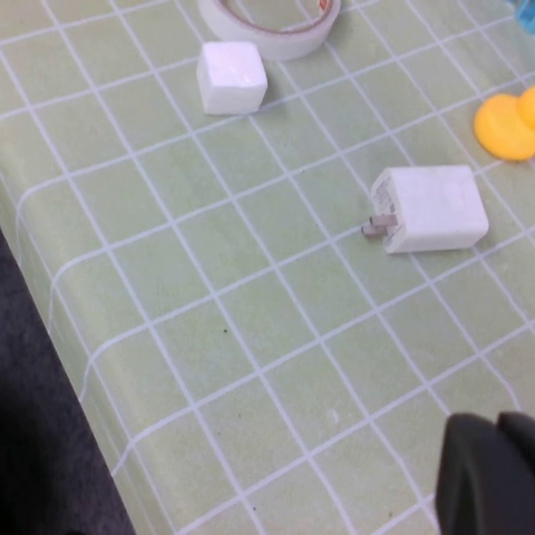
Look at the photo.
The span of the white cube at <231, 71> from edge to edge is 3.9 cm.
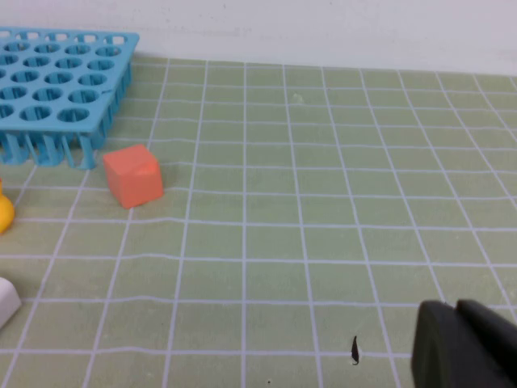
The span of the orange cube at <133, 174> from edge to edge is 4.5 cm.
